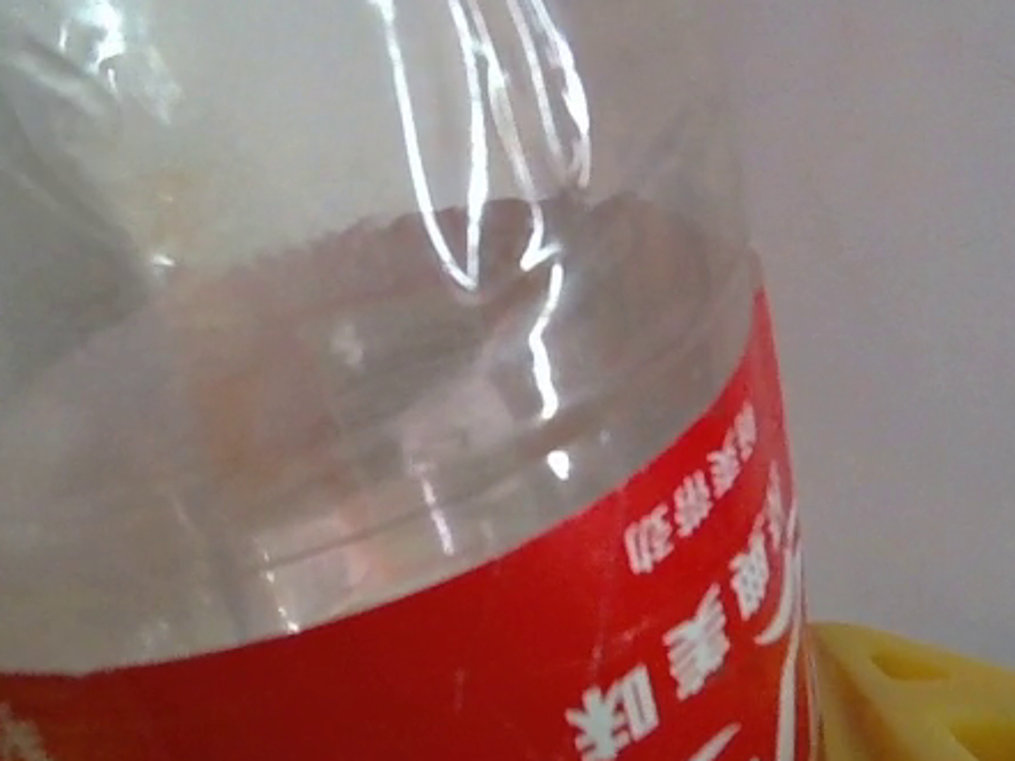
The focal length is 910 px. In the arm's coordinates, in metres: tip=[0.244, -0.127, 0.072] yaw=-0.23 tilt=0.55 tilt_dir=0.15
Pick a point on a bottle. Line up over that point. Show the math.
Bottle: pixel (263, 290)
Going straight down, the gripper lands at: (312, 472)
Offset right in the image ≈ -0.006 m
Offset up in the image ≈ 0.030 m
Image right, in the arm's axes = (cos(yaw), sin(yaw)) = (cos(-0.23), sin(-0.23)) = (0.974, -0.228)
Image up, in the arm's axes = (-sin(yaw), cos(yaw)) = (0.228, 0.974)
Move = offset right · image right + offset up · image up = -0.006 · (0.974, -0.228) + 0.030 · (0.228, 0.974) = (0.001, 0.031) m
Goal = tip + move = (0.244, -0.127) + (0.001, 0.031) = (0.245, -0.096) m
Distance to move = √(0.001² + 0.031²) = 0.031 m
Lined up before moving (within 0.02 m)? 0.031 ≥ 0.02, so no
